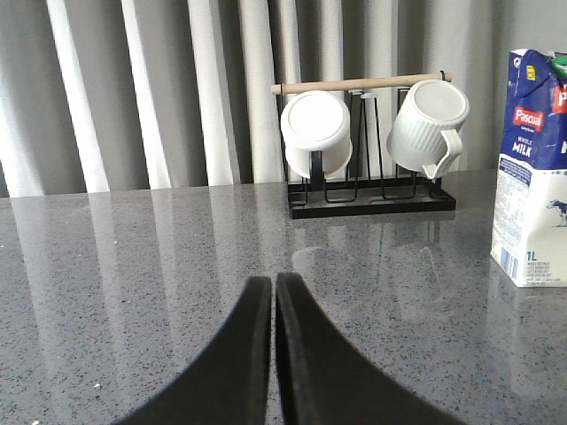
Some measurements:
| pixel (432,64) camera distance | 74.0 centimeters |
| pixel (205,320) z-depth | 37.8 centimeters |
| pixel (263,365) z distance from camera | 7.8 centimeters |
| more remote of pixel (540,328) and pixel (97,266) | pixel (97,266) |
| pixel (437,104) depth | 53.3 centimeters |
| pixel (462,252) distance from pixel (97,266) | 40.4 centimeters |
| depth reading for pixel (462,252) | 46.6 centimeters |
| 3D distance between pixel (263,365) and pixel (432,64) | 75.2 centimeters |
